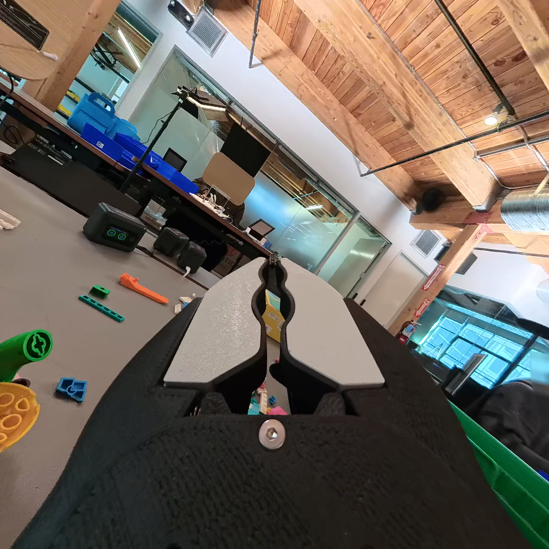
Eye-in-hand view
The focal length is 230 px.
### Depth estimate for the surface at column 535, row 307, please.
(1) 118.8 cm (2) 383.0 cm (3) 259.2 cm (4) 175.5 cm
2

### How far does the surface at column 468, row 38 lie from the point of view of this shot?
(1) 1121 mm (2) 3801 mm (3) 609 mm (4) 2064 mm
4

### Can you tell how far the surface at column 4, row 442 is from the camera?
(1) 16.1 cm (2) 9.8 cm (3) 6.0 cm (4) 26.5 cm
2

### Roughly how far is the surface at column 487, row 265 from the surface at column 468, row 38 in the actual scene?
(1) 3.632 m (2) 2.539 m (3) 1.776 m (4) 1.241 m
1

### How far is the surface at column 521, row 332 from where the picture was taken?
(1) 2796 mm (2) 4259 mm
2

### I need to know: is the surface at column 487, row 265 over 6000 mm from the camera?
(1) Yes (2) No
2

